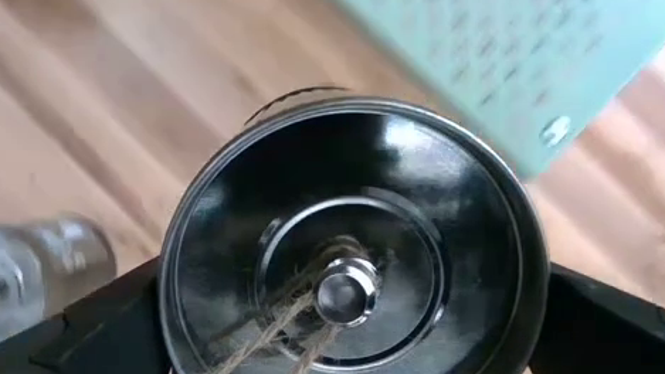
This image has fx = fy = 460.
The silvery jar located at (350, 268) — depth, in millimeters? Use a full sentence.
From where the picture was taken, the silvery jar located at (350, 268) is about 80 millimeters away.
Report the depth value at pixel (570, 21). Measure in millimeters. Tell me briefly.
From the lens, pixel (570, 21) is about 204 millimeters away.
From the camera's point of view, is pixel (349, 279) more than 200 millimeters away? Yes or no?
no
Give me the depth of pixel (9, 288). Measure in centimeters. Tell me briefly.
Pixel (9, 288) sits 24.1 centimeters from the camera.
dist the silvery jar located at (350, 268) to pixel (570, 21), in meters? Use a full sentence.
The distance separating the silvery jar located at (350, 268) and pixel (570, 21) is roughly 0.181 meters.
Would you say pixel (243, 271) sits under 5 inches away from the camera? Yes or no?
yes
